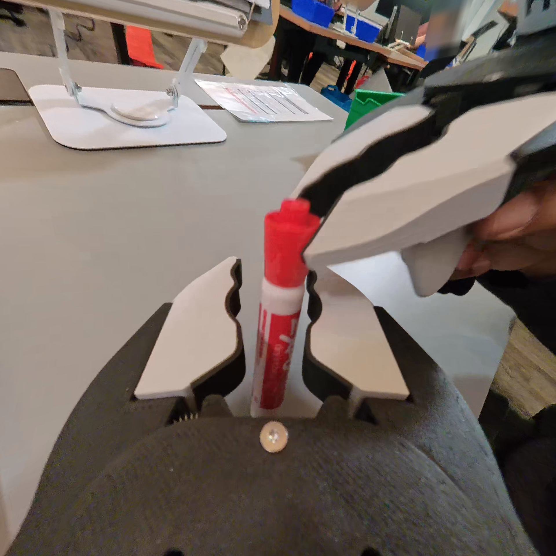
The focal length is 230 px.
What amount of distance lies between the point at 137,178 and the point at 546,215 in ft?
1.091

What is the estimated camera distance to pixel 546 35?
0.104 meters

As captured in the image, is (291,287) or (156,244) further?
(156,244)

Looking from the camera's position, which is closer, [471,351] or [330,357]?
[330,357]

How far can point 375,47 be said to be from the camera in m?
2.095

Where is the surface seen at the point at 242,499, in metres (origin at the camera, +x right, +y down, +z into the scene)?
(-0.006, 0.040, 0.042)

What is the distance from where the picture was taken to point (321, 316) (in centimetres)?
8.7

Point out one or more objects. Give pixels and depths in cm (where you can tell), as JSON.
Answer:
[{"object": "red marker", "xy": [278, 316], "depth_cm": 9.0}, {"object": "grey table", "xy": [105, 240], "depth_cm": 21.2}, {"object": "clear sleeve", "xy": [264, 100]}]

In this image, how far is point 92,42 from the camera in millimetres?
2242

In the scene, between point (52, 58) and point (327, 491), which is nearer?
point (327, 491)

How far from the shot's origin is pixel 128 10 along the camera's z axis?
8.33 inches

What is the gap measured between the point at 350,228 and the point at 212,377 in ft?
0.192

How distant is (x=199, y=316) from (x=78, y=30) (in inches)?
151.61

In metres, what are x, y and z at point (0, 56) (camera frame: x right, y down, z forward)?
(-0.416, -0.332, 0.350)

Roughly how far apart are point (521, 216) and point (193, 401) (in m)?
0.117

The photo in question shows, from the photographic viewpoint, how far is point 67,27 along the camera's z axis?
7.584ft

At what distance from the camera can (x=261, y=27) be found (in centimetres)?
29.6

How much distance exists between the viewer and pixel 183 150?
33.3cm
